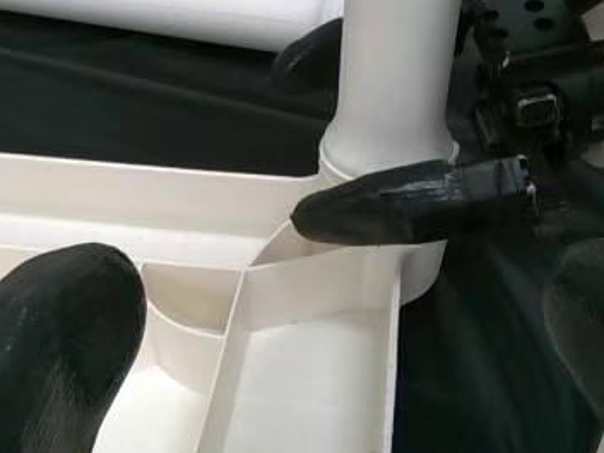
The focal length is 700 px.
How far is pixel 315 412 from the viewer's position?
22.7 cm

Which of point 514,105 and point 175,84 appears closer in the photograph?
point 514,105

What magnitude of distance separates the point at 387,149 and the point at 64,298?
0.192 meters

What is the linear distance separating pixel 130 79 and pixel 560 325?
0.342 meters

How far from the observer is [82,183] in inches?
11.37

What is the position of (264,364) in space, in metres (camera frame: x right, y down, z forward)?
(-0.013, 0.049, 0.243)

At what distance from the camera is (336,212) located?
243 mm

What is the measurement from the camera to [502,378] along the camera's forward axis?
256mm

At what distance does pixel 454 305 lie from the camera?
27.7 centimetres

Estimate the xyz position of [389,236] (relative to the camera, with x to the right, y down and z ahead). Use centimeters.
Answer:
(3.0, 0.4, 23.6)

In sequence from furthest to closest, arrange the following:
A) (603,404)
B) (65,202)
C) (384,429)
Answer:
(65,202) → (384,429) → (603,404)

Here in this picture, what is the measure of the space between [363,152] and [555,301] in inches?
6.40

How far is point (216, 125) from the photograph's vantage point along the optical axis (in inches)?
14.54

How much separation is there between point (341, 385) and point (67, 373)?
16.9 centimetres

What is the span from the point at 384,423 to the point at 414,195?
73 mm

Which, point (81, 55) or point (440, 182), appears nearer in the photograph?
point (440, 182)

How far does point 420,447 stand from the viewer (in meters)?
0.230

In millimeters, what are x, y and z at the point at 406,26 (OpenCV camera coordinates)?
(35, -66, 231)

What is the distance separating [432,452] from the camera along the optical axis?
23.0cm

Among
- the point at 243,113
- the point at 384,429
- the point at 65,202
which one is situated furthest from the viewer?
the point at 243,113

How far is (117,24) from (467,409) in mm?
325

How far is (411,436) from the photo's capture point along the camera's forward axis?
0.233m
